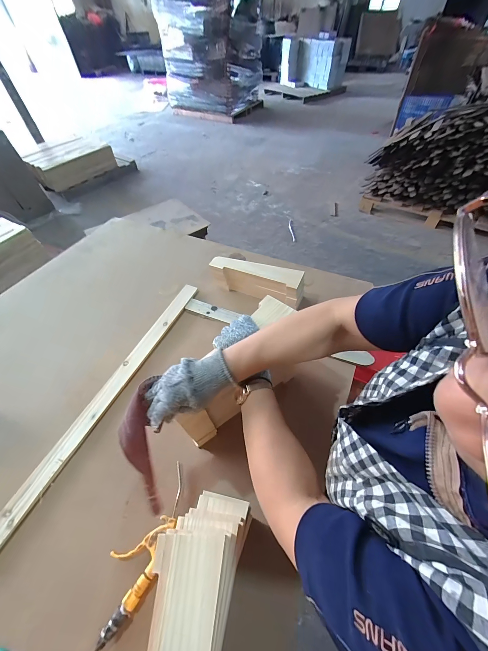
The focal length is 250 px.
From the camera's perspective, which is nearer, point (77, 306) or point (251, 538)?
point (251, 538)

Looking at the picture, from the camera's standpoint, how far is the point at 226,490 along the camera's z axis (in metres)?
0.536

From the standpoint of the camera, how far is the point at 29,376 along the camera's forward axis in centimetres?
72.2

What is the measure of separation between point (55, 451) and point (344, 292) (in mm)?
945

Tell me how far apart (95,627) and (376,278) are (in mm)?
2324

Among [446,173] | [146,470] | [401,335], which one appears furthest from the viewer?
[446,173]

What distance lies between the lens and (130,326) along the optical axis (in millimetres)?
845

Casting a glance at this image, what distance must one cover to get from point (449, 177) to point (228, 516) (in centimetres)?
276.6

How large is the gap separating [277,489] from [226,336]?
24.9 cm

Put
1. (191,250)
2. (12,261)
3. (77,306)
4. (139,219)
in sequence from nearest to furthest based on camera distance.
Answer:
(77,306) < (191,250) < (12,261) < (139,219)

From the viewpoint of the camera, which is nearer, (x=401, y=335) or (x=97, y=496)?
(x=401, y=335)

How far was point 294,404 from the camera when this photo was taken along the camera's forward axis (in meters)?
0.651

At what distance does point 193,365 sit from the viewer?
381mm

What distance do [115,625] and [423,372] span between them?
0.626 meters

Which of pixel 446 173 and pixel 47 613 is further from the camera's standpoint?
pixel 446 173

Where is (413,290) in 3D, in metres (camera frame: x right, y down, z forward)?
(0.183, -0.038, 0.271)

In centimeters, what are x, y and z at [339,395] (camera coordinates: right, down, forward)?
(24.7, 18.1, 64.8)

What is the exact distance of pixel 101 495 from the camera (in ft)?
1.831

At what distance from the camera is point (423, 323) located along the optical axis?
0.888 ft

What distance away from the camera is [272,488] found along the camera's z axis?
0.950 feet

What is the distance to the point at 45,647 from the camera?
1.395 ft

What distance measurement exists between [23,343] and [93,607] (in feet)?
2.400

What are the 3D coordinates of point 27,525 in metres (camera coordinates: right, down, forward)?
(-0.453, 0.418, 0.526)
